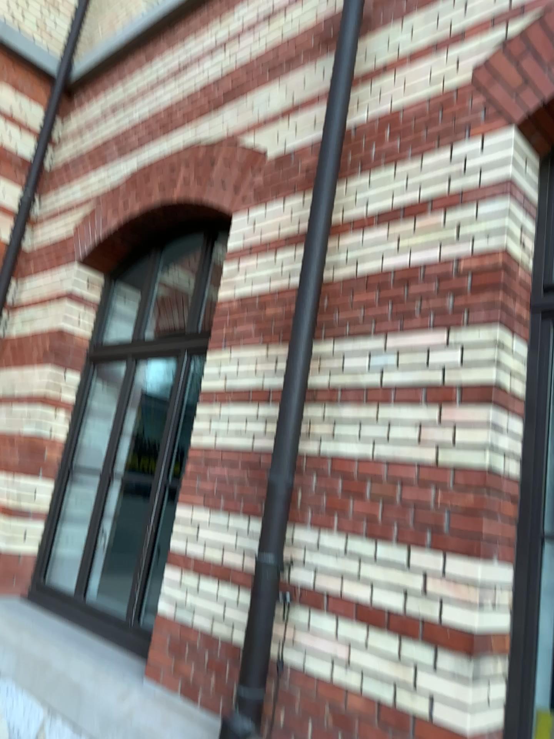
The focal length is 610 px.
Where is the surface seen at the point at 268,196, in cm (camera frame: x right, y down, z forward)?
(-4, -88, 326)

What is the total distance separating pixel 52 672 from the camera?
10.5ft

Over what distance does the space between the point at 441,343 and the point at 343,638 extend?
1.11m

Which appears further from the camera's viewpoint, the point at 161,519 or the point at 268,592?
the point at 161,519

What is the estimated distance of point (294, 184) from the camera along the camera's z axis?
312 centimetres

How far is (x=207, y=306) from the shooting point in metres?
3.78

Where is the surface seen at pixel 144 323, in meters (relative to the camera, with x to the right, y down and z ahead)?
(-0.93, -0.27, 4.30)

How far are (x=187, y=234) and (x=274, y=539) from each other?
2.39 meters

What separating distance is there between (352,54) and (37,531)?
3.59m

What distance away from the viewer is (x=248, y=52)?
3875mm

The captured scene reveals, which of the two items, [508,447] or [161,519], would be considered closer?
[508,447]

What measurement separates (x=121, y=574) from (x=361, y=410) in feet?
8.45

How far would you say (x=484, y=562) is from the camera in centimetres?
195

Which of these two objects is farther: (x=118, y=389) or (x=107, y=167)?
(x=107, y=167)

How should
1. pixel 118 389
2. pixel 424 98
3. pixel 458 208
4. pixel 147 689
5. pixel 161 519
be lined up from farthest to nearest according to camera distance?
pixel 118 389
pixel 161 519
pixel 147 689
pixel 424 98
pixel 458 208

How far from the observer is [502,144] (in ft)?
7.67

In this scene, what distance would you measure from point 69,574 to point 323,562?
268 cm

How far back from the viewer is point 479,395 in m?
2.12

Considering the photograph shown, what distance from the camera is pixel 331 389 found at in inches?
99.6

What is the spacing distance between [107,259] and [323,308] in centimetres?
241

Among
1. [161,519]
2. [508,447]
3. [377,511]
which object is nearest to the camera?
[508,447]

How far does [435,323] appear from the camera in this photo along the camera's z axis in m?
2.30

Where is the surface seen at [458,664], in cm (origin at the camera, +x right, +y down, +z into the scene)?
(56, 92, 186)
